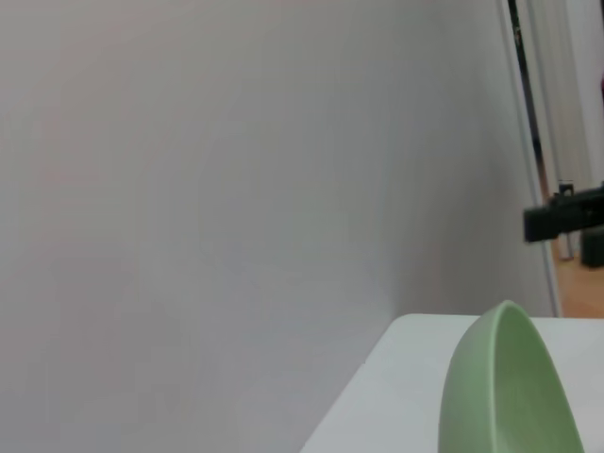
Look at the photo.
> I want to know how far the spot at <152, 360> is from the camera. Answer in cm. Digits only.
46.7
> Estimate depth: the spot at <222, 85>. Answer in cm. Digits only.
56.1
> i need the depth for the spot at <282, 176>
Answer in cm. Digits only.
62.2
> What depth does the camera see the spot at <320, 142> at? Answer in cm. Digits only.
68.5
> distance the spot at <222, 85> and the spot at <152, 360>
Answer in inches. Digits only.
10.5
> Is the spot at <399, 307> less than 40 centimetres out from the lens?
No
